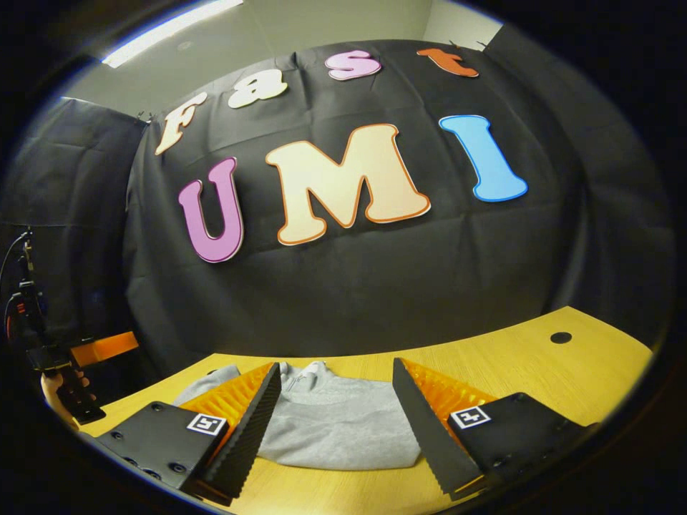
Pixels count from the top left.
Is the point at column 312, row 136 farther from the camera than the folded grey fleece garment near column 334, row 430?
Yes.
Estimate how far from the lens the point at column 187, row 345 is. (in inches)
That's 25.8 in.
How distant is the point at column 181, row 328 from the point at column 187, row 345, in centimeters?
Close to 7.6 cm.
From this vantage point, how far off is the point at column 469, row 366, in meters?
Somewhere near 0.362 m.
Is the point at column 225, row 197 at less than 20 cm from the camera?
No.
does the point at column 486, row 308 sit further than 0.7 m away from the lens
No.
